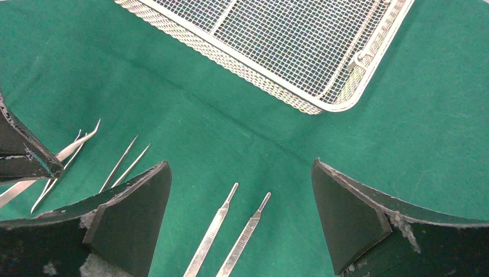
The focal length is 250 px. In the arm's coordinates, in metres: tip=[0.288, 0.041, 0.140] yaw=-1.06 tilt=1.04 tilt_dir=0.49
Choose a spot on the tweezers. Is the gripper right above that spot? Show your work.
Tweezers: pixel (15, 190)
Spot straight below the gripper: (237, 172)
Error right in the picture ≈ -0.240 m
Error up in the picture ≈ -0.019 m
Picture right, in the arm's axes = (cos(yaw), sin(yaw)) = (cos(-1.06), sin(-1.06)) = (0.489, -0.872)
Picture up, in the arm's axes = (-sin(yaw), cos(yaw)) = (0.872, 0.489)
Move = error right * picture right + error up * picture up = -0.240 * (0.489, -0.872) + (-0.019) * (0.872, 0.489) = (-0.134, 0.200) m
New position = tip + move = (0.288, 0.041) + (-0.134, 0.200) = (0.154, 0.241) m
Distance to move = sqrt((-0.134)^2 + 0.200^2) = 0.241 m
Lined up (within 0.02 m)? 0.241 >= 0.02, so no
